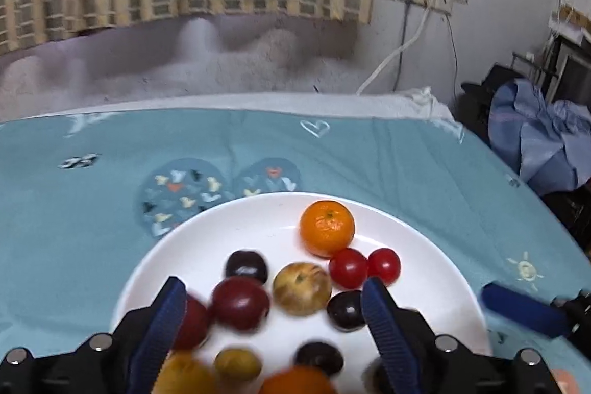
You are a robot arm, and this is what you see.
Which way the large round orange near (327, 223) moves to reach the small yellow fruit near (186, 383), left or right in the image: left.
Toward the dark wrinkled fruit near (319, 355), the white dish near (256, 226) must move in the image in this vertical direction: down.
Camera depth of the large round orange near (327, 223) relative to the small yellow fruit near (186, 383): farther.
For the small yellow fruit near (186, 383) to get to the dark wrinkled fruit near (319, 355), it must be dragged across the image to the right.
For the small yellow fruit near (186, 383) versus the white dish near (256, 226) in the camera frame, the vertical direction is down.
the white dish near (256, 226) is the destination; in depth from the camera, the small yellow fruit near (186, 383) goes farther
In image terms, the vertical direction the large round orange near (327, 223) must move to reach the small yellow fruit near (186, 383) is down.
